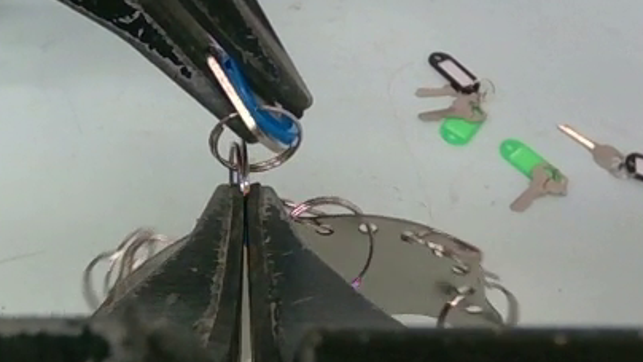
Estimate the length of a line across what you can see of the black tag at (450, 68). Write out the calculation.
Physical span ≈ 4.4 cm
Endpoints: (436, 53), (474, 92)
Span in the image = √((474 − 436)² + (92 − 53)²) = 54 px
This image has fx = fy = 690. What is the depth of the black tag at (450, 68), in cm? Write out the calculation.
Depth = focal length × physical span ÷ span in the image = 690 × 4.4 ÷ 54 = 56.2 cm
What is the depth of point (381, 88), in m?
0.518
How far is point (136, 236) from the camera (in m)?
0.400
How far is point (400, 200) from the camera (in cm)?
44.7
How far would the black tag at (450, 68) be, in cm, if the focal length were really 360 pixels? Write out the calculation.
Depth = focal length × physical span ÷ span in the image = 360 × 4.4 ÷ 54 = 29.3 cm
